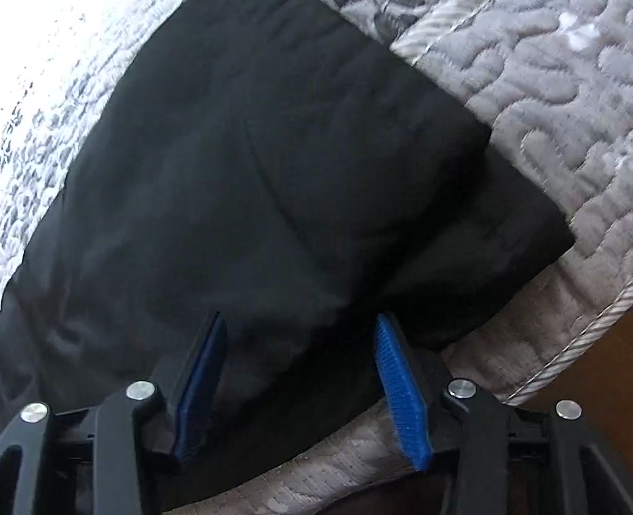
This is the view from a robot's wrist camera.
The depth of the point at 319,160 is 0.128 metres.
The depth of the point at 35,165 is 0.304 metres.
The depth of the point at 221,279 is 0.142 metres.
